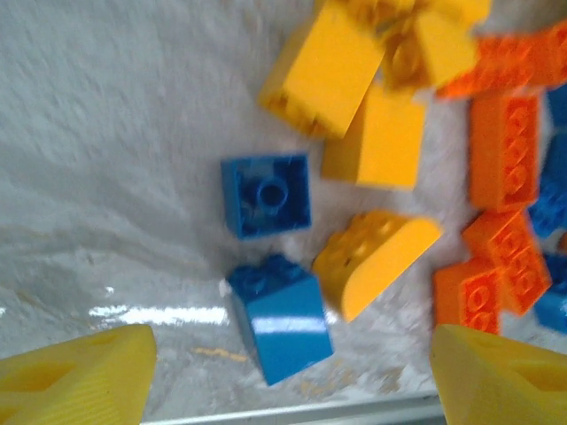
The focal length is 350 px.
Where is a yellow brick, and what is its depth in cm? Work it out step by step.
Location: (376, 260)
Opposite edges: (347, 226), (396, 278)
Span in the image = sqrt((396 - 347)^2 + (278 - 226)^2) = 71 px
Real span: about 3.4 cm
Distance from the camera = focal length * real span / span in the image = 350 * 3.4 / 71 = 16.8 cm
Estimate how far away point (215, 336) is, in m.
0.161
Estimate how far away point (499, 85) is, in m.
0.195
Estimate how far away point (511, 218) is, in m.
0.198
